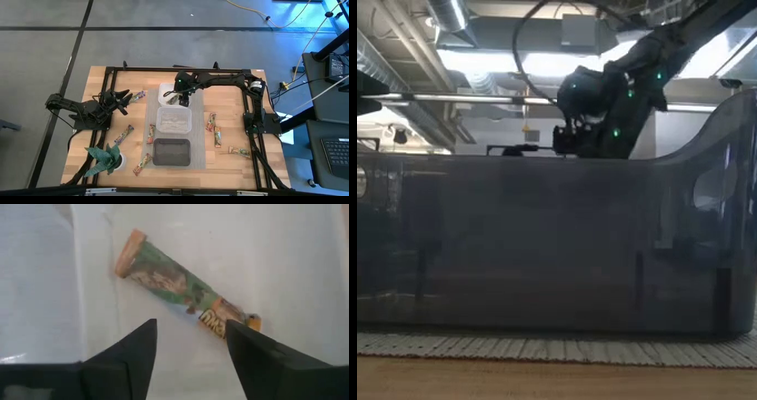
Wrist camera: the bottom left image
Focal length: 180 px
Prompt: need to line up on the green-brown bar at (180,286), how much each way
Answer in centimeters.
Response: left: 0.6, then up: 1.8

Prompt: how far do I still have to push forward to be even with the green-brown bar at (180,286)
Answer in centimeters.
Response: 4.1

